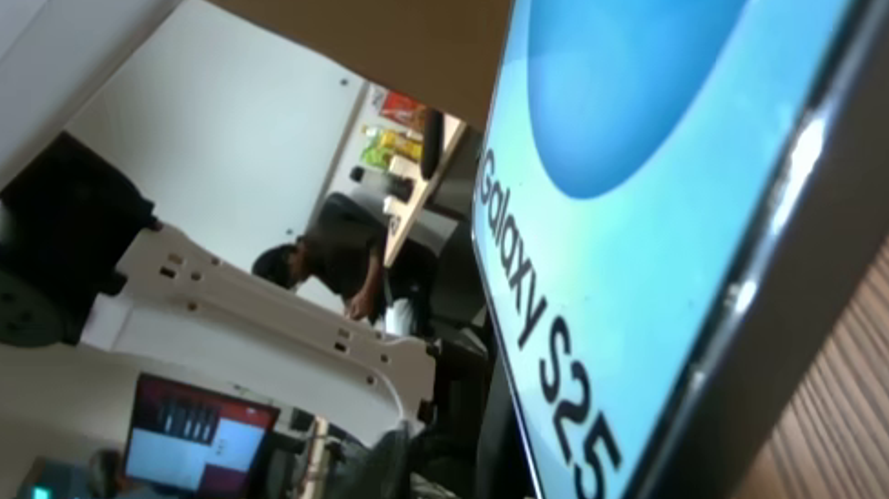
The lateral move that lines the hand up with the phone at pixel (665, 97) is 0.014 m to the right.
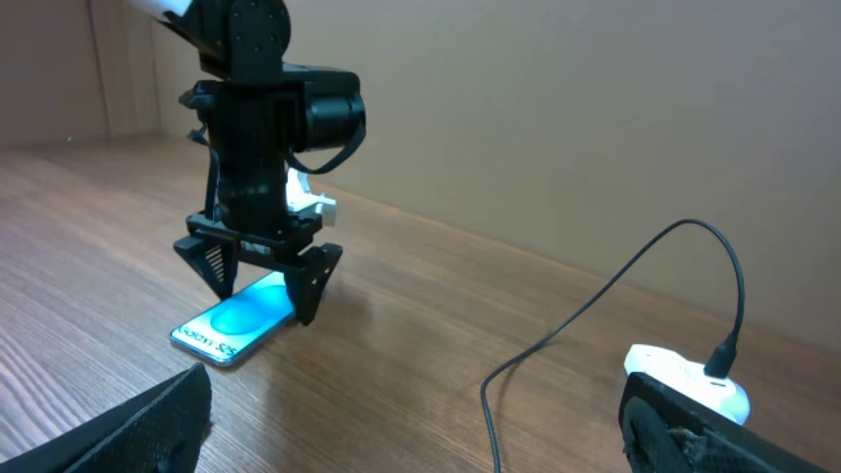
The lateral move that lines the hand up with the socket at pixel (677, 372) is 0.202 m to the right.
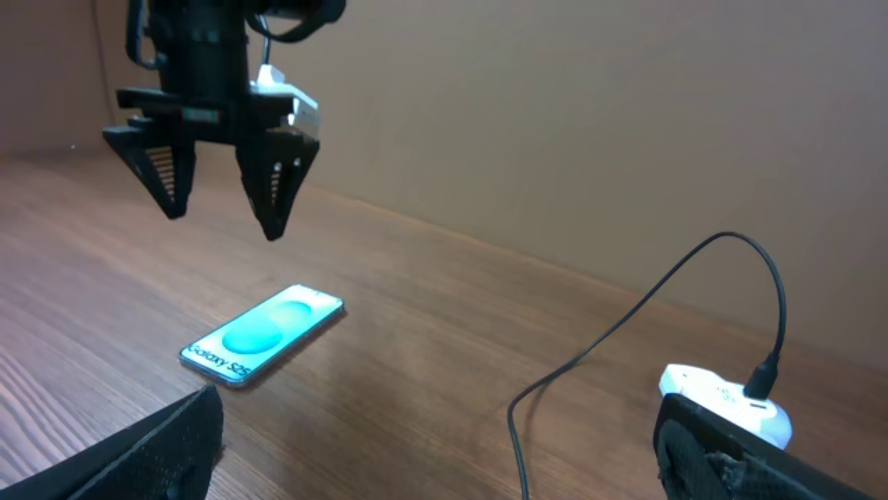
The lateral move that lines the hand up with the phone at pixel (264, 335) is 0.155 m to the left.
